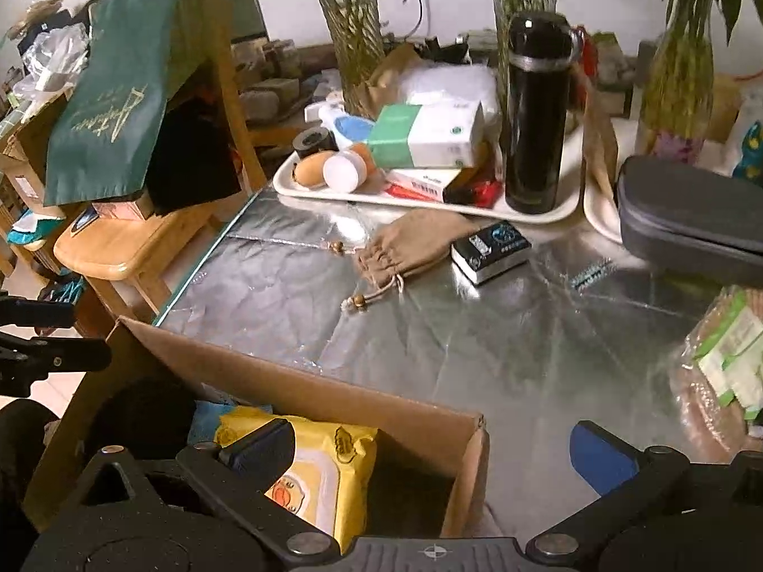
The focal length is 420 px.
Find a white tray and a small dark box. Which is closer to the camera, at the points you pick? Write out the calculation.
White tray: at (418, 198), depth: about 52.4 cm
Small dark box: at (491, 252), depth: about 42.9 cm
Comparison: 42.9 < 52.4
Closer to the camera: small dark box
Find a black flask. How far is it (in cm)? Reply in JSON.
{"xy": [536, 116], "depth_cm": 39.1}
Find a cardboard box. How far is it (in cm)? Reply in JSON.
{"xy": [305, 376], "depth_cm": 20.2}
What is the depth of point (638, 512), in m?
0.061
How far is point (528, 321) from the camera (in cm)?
41.1
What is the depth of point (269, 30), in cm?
103.5
